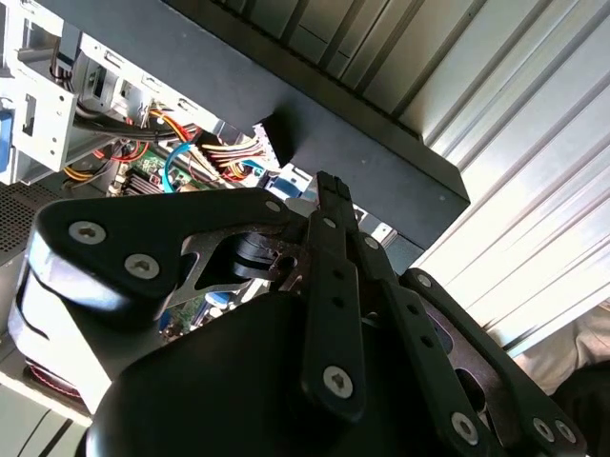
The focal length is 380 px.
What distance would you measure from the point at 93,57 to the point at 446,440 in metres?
0.230

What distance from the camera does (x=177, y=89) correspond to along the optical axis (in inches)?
7.54

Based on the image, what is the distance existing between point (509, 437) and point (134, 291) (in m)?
0.087

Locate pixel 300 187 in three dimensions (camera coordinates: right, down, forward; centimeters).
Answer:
(-0.2, -2.3, 22.4)

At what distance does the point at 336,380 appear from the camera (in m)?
0.065

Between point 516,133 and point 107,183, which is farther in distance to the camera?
point 107,183

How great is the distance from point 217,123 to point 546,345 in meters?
0.718

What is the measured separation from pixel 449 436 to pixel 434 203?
144mm

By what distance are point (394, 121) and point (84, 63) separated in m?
0.247

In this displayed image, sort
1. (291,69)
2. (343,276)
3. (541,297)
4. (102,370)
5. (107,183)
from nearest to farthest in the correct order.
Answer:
(102,370) → (343,276) → (291,69) → (541,297) → (107,183)

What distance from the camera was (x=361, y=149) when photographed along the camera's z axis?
7.37 inches

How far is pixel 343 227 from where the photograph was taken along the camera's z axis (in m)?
0.129

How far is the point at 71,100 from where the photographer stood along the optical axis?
221 mm

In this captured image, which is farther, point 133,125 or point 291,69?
point 133,125

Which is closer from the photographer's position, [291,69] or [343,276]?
[343,276]

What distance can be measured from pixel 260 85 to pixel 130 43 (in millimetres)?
69

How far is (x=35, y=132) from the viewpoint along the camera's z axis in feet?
0.780

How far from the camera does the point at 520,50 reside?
299 mm

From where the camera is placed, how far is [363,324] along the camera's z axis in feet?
0.305

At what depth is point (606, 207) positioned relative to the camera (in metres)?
0.343

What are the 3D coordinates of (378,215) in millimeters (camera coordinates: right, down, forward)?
(40, -6, 203)

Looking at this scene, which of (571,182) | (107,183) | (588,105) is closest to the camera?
(588,105)

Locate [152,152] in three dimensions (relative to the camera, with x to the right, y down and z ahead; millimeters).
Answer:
(-162, -79, 401)
